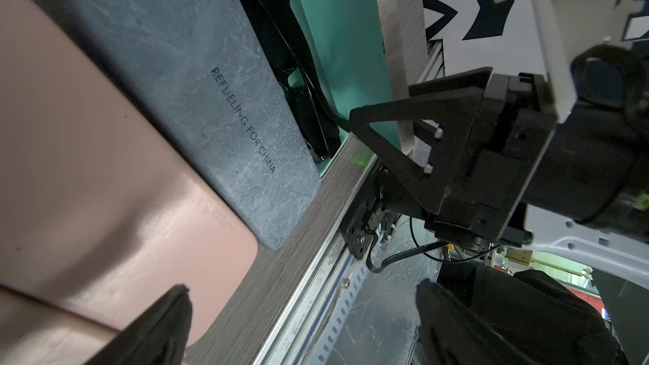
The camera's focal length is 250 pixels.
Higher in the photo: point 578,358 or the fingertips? In the photo, the fingertips appear higher than point 578,358.
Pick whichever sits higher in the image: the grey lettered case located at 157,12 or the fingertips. In the image, the grey lettered case located at 157,12 appears higher than the fingertips.
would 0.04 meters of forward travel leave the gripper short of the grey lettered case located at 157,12 Yes
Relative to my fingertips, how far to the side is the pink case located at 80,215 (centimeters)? The side-to-side move that centers the gripper on the pink case located at 80,215 is 8.1 centimeters to the left.
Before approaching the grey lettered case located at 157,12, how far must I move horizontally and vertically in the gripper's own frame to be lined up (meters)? The in-plane displacement from the gripper axis to the grey lettered case located at 157,12 amounts to 0.057 meters to the left and 0.092 meters up.
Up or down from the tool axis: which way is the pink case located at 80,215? To aim directly at the pink case located at 80,215, the end effector must shift, in its own frame, up.
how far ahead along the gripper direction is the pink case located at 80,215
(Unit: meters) The gripper's remaining advance to be level with the pink case located at 80,215 is 0.010 meters.
